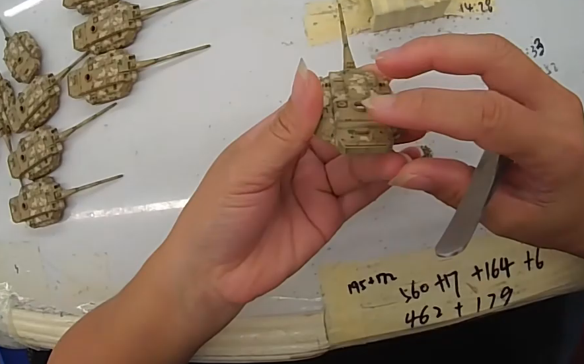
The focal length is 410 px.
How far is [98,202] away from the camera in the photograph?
0.962 feet

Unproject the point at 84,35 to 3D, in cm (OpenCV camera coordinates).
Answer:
(-16.6, -11.0, 27.5)

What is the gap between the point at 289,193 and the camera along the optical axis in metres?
0.202

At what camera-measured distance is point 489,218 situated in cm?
15.2

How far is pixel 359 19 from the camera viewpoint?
25.8 cm

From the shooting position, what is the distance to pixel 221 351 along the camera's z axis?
0.276 meters

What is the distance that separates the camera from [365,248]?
262 mm

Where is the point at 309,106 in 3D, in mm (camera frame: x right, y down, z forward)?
(7, -30, 159)

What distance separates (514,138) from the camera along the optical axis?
12.1 centimetres

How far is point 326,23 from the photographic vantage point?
0.262 meters

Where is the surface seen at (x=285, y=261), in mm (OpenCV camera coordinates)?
(-3, 38, 190)

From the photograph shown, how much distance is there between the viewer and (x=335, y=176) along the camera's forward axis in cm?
20.0
